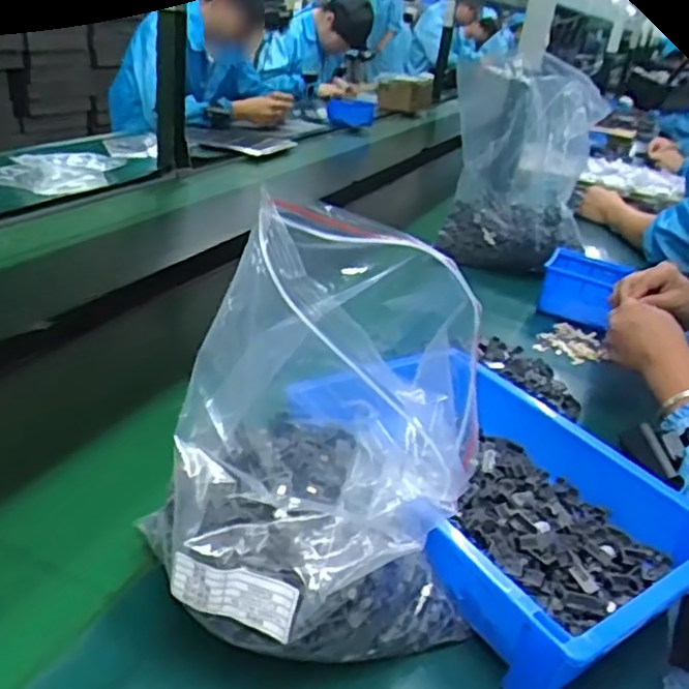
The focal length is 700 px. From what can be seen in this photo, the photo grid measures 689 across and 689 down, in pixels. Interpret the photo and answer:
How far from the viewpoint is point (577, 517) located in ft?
1.897

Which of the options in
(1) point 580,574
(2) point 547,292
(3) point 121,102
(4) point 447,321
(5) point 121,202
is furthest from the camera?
(3) point 121,102

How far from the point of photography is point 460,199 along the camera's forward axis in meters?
1.198

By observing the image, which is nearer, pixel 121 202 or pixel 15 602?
pixel 15 602

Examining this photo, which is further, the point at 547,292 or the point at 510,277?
the point at 510,277

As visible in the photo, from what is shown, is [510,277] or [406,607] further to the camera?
[510,277]

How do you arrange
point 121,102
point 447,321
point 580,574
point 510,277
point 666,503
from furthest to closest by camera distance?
point 121,102 > point 510,277 > point 666,503 > point 580,574 > point 447,321

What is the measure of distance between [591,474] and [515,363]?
252mm

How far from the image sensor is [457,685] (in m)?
0.447

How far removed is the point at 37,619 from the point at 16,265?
679mm

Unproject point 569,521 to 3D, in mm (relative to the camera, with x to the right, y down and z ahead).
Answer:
(185, 146, 573)

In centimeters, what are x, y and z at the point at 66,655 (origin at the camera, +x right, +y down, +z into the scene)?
(-16.6, 18.5, 41.5)

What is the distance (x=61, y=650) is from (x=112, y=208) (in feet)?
3.175

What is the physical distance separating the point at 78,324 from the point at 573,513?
0.541m

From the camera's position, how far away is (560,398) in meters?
0.795

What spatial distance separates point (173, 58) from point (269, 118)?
0.798m

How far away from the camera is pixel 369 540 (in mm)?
397

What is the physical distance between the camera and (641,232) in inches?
51.45

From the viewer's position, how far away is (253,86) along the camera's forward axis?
2364 millimetres

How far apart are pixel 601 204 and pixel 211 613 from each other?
139.0cm

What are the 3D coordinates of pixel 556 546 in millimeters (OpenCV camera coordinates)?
(155, 148, 511)

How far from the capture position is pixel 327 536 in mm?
395

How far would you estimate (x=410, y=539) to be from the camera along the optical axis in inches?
15.87
